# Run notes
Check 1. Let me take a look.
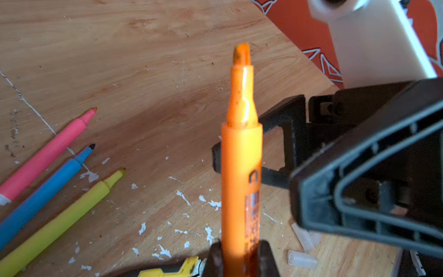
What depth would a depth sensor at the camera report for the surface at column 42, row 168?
Estimated at 241 millimeters.
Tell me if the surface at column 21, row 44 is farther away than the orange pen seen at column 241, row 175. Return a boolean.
true
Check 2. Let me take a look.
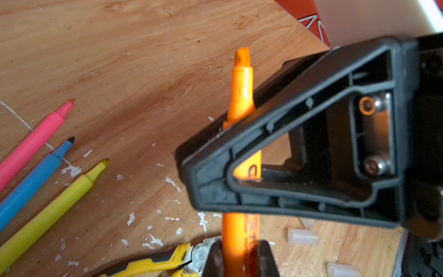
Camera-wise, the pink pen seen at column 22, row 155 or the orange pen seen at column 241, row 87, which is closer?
Pretty sure it's the orange pen.
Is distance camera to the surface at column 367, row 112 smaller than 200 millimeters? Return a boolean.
true
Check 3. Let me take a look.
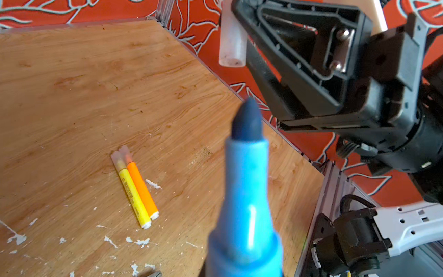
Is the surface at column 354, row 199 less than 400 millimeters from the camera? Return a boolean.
false
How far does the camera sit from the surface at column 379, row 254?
I'd say 345 millimeters.
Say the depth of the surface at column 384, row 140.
155 millimeters or so.
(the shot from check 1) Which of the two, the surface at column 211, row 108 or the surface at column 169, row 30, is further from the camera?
My answer is the surface at column 169, row 30.
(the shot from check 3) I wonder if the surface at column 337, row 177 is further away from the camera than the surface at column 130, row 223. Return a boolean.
true
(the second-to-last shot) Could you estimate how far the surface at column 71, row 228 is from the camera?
The camera is 227 millimeters from the surface at column 71, row 228.
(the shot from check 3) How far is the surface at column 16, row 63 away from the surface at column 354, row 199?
Looks like 807 millimeters.
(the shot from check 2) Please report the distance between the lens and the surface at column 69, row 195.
That's 229 millimeters.
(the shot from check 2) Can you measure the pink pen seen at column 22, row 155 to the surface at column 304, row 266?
Straight line: 317 millimeters.
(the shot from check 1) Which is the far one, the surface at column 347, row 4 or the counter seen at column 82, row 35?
The more distant is the counter seen at column 82, row 35.
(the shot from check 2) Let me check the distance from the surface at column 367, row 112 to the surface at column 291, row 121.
Around 28 millimeters.
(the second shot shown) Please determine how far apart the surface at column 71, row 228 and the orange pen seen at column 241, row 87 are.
I get 227 millimeters.
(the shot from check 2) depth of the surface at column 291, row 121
76 millimeters, roughly.
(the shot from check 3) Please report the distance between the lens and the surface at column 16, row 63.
Roughly 439 millimeters from the viewpoint.
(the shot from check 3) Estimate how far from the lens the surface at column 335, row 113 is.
Maybe 127 millimeters.
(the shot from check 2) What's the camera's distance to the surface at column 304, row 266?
It's 266 millimeters away.
